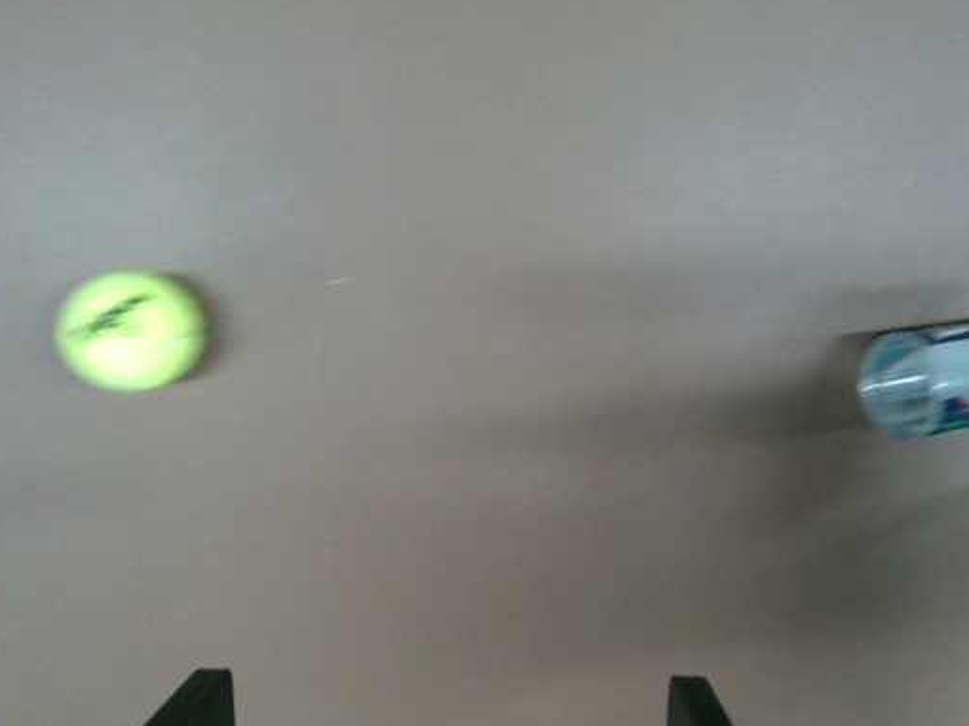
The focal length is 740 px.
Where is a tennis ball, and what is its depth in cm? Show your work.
Location: (132, 325)
Edge pixels: (130, 272), (130, 390)
Apparent size = 390 - 272 = 118 px
True size ~ 6.7 cm
Depth = focal length * true size / apparent size = 740 * 6.7 / 118 = 42.0 cm
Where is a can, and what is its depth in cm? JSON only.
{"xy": [937, 381], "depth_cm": 50.0}
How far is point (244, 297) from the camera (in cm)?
46.5
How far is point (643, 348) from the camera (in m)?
0.515
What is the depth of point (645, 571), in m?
0.560
